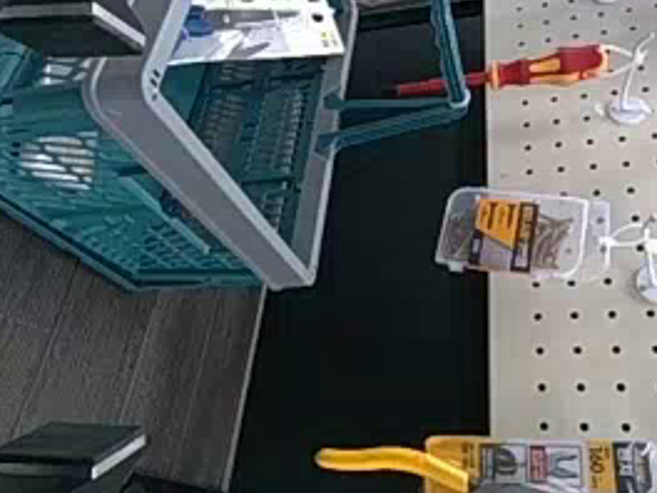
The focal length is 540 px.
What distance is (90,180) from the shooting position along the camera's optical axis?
34.3 cm

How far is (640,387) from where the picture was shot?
38.0cm

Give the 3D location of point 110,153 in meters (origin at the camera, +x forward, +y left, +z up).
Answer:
(0.315, 0.119, 0.052)

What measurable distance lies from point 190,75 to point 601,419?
471 millimetres

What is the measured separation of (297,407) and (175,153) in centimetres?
33.2

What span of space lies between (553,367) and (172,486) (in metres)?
0.33

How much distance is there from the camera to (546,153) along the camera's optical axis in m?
0.50

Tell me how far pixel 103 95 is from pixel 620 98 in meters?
0.46

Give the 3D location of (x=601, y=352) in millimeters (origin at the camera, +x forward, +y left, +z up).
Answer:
(401, -214, -84)

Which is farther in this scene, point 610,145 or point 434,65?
point 434,65

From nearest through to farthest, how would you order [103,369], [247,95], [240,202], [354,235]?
[240,202], [103,369], [247,95], [354,235]

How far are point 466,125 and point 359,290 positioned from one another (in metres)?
0.23

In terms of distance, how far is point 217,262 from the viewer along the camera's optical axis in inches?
16.57

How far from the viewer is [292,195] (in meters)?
0.45

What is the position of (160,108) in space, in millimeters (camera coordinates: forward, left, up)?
(258, 76, 63)

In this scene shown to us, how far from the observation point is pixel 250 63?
54.9 centimetres

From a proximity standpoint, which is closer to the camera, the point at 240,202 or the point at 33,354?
the point at 240,202

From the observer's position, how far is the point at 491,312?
0.45 metres

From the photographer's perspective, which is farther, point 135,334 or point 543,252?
point 135,334

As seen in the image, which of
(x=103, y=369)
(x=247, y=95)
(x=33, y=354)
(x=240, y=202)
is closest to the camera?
(x=240, y=202)

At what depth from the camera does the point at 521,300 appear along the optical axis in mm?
445

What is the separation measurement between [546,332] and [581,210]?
11.3cm

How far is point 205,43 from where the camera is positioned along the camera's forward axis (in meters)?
0.42
